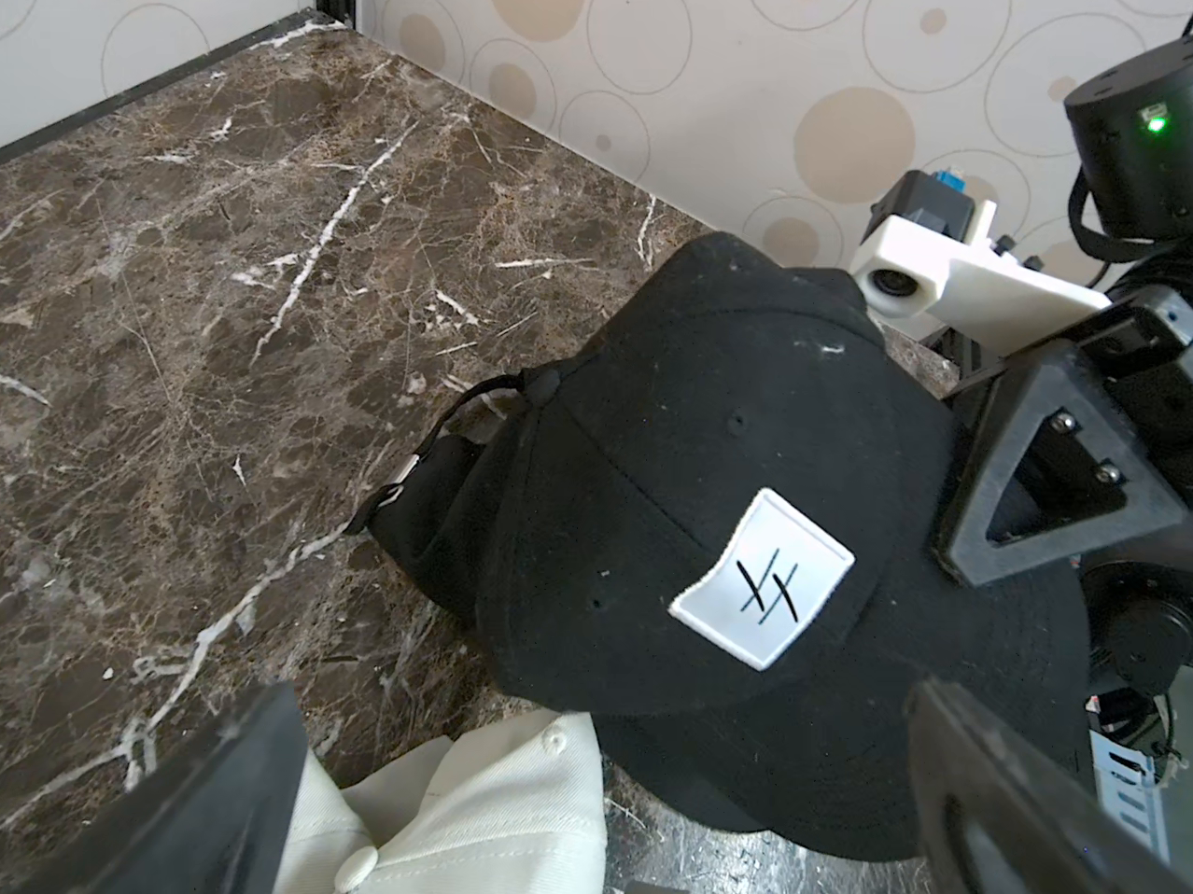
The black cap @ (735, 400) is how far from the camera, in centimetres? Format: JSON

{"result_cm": 20.0}

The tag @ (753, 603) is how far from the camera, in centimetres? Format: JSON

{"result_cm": 20.4}

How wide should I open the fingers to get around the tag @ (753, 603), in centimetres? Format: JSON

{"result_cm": 4.9}

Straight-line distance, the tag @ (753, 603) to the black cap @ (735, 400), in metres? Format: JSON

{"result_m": 0.063}

